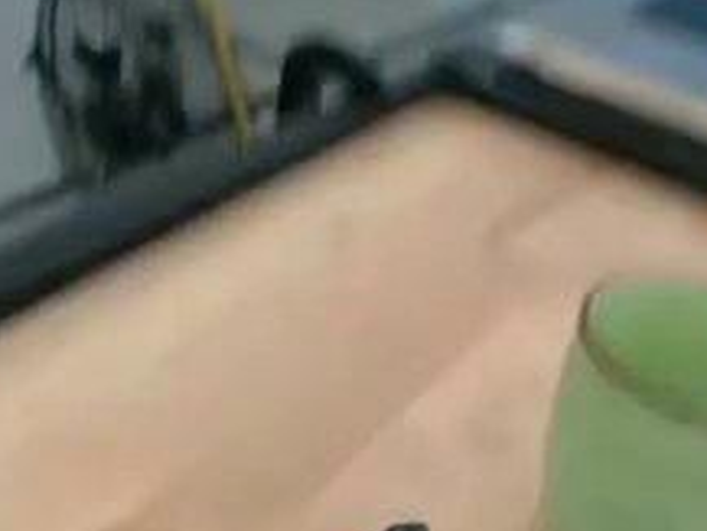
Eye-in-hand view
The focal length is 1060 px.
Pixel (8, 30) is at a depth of 316 cm.
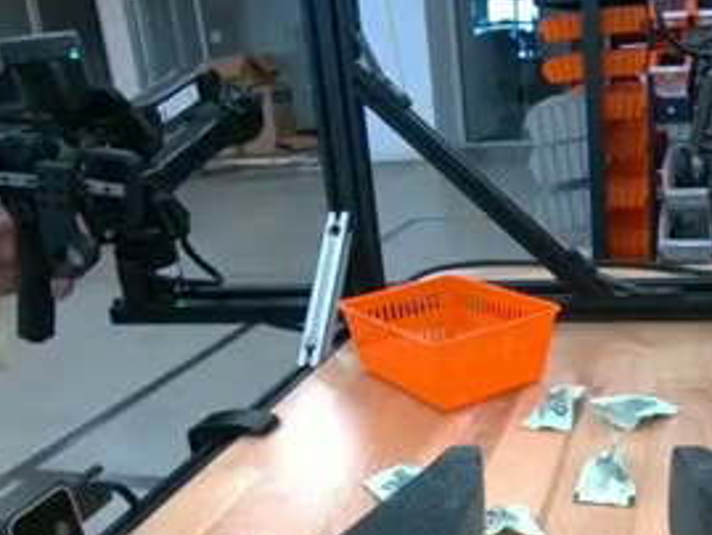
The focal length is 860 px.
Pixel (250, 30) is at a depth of 519 cm.
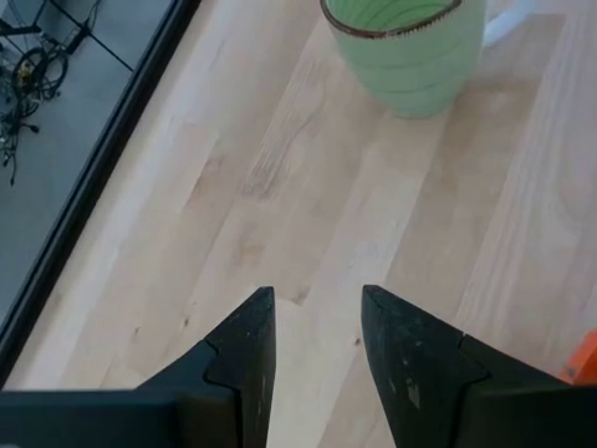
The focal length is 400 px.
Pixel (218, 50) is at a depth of 41 cm.
